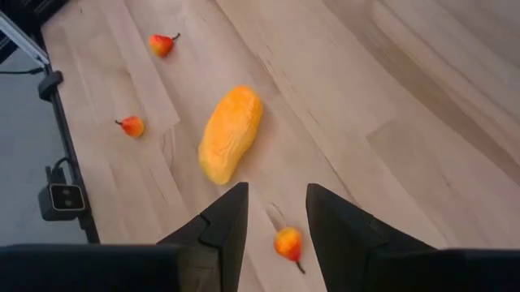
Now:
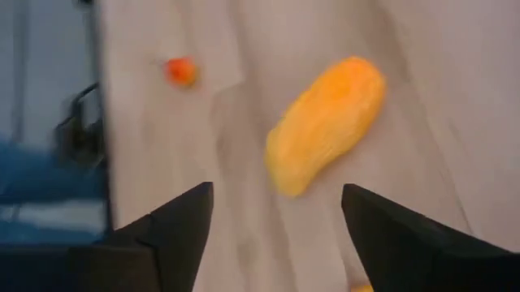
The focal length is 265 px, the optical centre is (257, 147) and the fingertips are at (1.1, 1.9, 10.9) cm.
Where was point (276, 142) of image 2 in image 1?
[204, 151]
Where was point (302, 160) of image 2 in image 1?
[221, 156]
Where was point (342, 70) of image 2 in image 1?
[231, 96]
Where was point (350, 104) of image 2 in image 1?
[240, 114]
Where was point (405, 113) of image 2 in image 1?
[282, 112]
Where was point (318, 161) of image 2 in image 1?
[232, 153]
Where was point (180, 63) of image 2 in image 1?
[130, 120]
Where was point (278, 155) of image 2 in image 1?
[207, 159]
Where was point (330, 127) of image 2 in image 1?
[231, 130]
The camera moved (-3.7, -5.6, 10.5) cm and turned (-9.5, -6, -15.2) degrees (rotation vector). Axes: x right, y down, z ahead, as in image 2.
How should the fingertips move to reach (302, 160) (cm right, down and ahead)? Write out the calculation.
Same point in image 1: (221, 156)
Lens distortion: small
With the camera's turn undone = (221, 156) rotated by (9.5, 6, 15.2) degrees = (253, 106)
Shift in y = 106 - 160 = -54 px
Pixels from centre = 106 - 147 = -41 px
Depth = (focal length × move down - pixels from centre × move ahead) / shift = (265 × (-5.6) - (-41) × 10.5) / (-54) = (-1484 - (-430.5)) / (-54) = -1053.5 / (-54) = 19.5 cm
Right of the camera = (x - centre x) × depth / focal length = (302 - 257) × 19.5 / 265 = 3.3 cm
Down from the camera = (y - centre y) × depth / focal length = (160 - 147) × 19.5 / 265 = 1.0 cm
Offset = (right, down, depth) - fingertips = (3.3, 1.0, 19.5) - (1.1, 1.9, 10.9) = (2.2, -0.9, 8.6) cm
Between the fingers? no
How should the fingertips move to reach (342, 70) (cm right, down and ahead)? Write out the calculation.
Same point in image 1: (231, 96)
Lens distortion: small
With the camera's turn undone = (231, 96) rotated by (9.5, 6, 15.2) degrees = (279, 47)
Shift in x = 279 - 342 = -63 px
Pixels from centre = 279 - 257 = 22 px
Depth = (focal length × move right - pixels from centre × move ahead) / shift = (265 × (-3.7) - 22 × 10.5) / (-63) = (-980.5 - 231) / (-63) = -1211.5 / (-63) = 19.2 cm
Right of the camera = (x - centre x) × depth / focal length = (342 - 257) × 19.2 / 265 = 6.2 cm
Down from the camera = (y - centre y) × depth / focal length = (70 - 147) × 19.2 / 265 = -5.6 cm
Offset = (right, down, depth) - fingertips = (6.2, -5.6, 19.2) - (1.1, 1.9, 10.9) = (5.1, -7.5, 8.3) cm
Between the fingers? no
